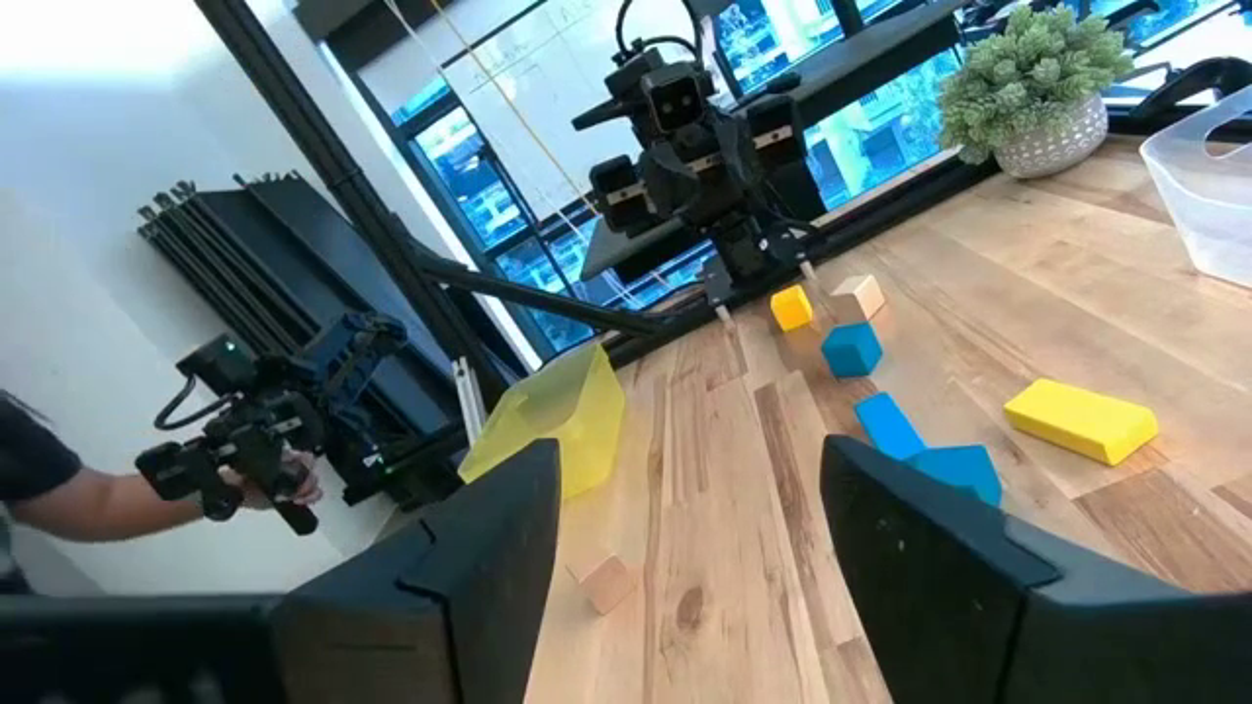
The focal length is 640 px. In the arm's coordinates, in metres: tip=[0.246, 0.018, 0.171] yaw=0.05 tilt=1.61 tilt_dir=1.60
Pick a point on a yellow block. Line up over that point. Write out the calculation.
Yellow block: at (1080, 419)
Where the gripper would land: below the image
Offset right in the image ≈ 0.144 m
Offset up in the image ≈ 0.185 m
Image right, in the arm's axes = (cos(yaw), sin(yaw)) = (cos(0.05), sin(0.05)) = (0.999, 0.050)
Image up, in the arm's axes = (-sin(yaw), cos(yaw)) = (-0.050, 0.999)
Move = offset right · image right + offset up · image up = 0.144 · (0.999, 0.050) + 0.185 · (-0.050, 0.999) = (0.135, 0.192) m
Target = tip + move = (0.246, 0.018) + (0.135, 0.192) = (0.381, 0.210) m
Distance to move = √(0.135² + 0.192²) = 0.235 m
Lined up before the move (within 0.02 m)? 0.235 ≥ 0.02, so no
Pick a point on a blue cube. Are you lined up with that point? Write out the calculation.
Blue cube: at (849, 349)
Where the gripper would land: below the image
Offset right in the image ≈ 0.085 m
Offset up in the image ≈ 0.349 m
Image right, in the arm's axes = (cos(yaw), sin(yaw)) = (cos(0.05), sin(0.05)) = (0.999, 0.050)
Image up, in the arm's axes = (-sin(yaw), cos(yaw)) = (-0.050, 0.999)
Move = offset right · image right + offset up · image up = 0.085 · (0.999, 0.050) + 0.349 · (-0.050, 0.999) = (0.067, 0.353) m
Target = tip + move = (0.246, 0.018) + (0.067, 0.353) = (0.313, 0.371) m
Distance to move = √(0.067² + 0.353²) = 0.359 m
Lined up (within 0.02 m)? 0.359 ≥ 0.02, so no
